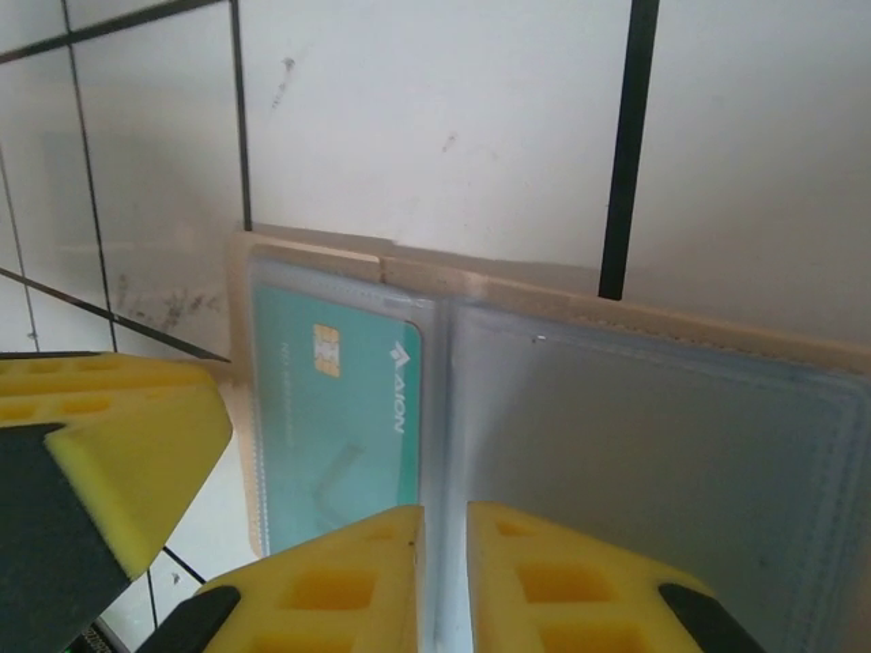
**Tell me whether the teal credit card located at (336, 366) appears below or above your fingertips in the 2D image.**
above

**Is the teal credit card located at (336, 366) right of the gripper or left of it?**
left

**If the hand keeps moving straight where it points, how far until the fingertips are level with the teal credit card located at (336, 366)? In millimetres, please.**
36 millimetres

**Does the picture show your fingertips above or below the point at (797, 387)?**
below

